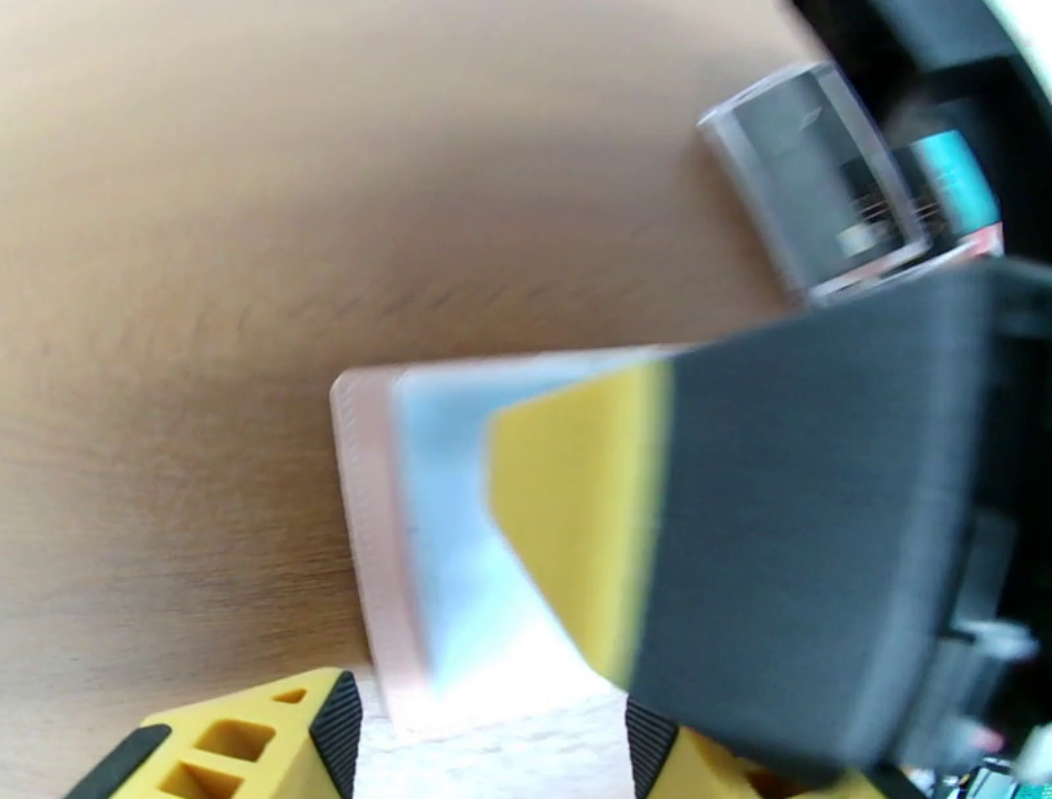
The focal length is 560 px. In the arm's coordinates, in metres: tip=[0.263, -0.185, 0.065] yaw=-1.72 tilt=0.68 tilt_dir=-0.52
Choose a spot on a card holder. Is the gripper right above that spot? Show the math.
Card holder: at (395, 551)
Spot straight below the gripper: (455, 620)
Error right in the image ≈ -0.016 m
Error up in the image ≈ 0.019 m
Image right, in the arm's axes = (cos(yaw), sin(yaw)) = (cos(-1.72), sin(-1.72)) = (-0.149, -0.989)
Image up, in the arm's axes = (-sin(yaw), cos(yaw)) = (0.989, -0.149)
Move = error right × image right + error up × image up = -0.016 × (-0.149, -0.989) + 0.019 × (0.989, -0.149) = (0.021, 0.013) m
New position = tip + move = (0.263, -0.185) + (0.021, 0.013) = (0.284, -0.172) m
Distance to move = √(0.021² + 0.013²) = 0.025 m
Lined up (within 0.02 m)? 0.025 ≥ 0.02, so no
